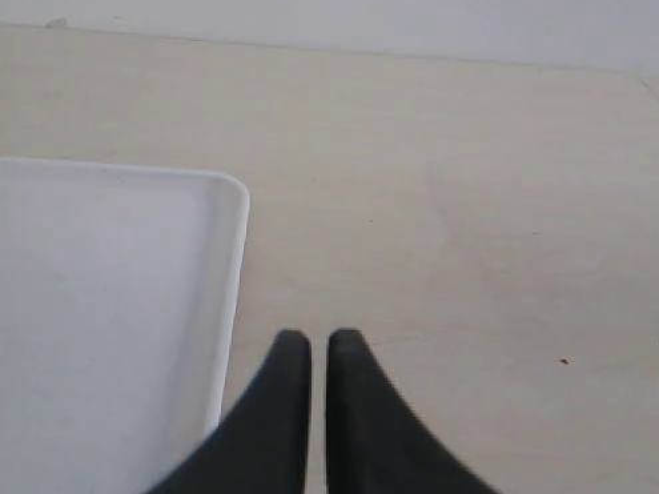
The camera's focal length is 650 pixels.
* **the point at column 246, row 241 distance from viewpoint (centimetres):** 40
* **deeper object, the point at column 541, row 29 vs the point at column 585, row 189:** point at column 541, row 29
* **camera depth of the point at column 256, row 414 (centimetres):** 9
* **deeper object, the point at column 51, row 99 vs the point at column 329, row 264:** point at column 51, row 99
